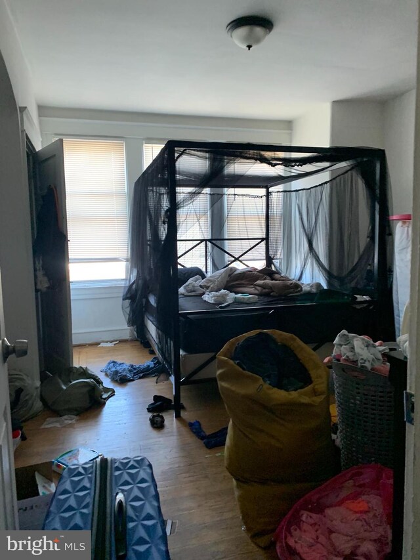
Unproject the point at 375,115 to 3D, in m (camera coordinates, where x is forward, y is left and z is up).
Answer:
(4.22, -1.80, 1.78)

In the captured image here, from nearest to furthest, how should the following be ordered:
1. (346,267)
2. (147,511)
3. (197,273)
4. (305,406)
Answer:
(147,511), (305,406), (346,267), (197,273)

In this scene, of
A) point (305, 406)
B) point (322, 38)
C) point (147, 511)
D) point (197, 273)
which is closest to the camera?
point (147, 511)

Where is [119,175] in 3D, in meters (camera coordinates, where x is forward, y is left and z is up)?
(4.64, 1.09, 1.25)

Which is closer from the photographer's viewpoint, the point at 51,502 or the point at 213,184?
the point at 51,502

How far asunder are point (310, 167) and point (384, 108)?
164 cm

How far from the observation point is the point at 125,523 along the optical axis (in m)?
1.15

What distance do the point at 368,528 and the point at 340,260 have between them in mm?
2491

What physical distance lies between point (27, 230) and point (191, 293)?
1.57 m

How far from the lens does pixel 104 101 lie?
13.4ft

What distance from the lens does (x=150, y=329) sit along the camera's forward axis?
3.93 metres

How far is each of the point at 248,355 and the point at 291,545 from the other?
746 mm

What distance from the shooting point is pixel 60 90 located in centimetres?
375

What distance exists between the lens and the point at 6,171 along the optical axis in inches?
104

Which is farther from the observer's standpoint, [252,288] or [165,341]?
[252,288]

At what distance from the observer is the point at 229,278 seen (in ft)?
12.9

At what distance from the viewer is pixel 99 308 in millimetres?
4641

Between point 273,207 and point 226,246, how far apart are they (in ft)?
2.37

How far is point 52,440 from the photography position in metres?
2.46

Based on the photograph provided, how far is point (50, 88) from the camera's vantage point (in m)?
3.71

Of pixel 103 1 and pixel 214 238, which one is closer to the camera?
pixel 103 1

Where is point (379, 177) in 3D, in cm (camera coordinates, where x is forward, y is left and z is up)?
(300, -131, 79)

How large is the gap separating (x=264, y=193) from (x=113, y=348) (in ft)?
8.20
